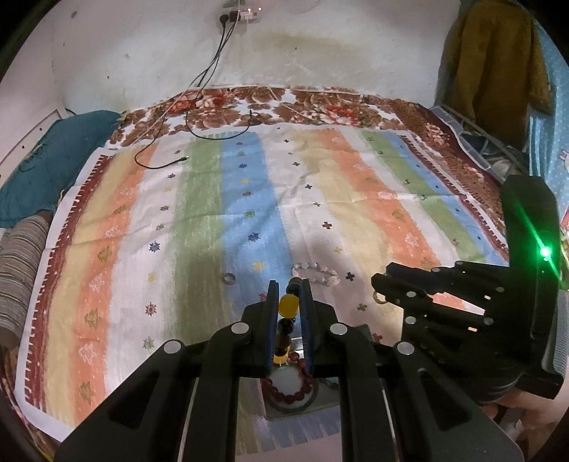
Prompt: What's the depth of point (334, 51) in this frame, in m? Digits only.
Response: 0.73

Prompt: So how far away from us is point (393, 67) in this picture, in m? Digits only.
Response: 0.79

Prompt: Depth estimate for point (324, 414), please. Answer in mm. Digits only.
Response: 205

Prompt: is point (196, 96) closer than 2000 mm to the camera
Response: Yes.

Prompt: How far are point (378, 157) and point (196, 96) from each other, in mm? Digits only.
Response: 789

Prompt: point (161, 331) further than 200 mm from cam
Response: Yes.

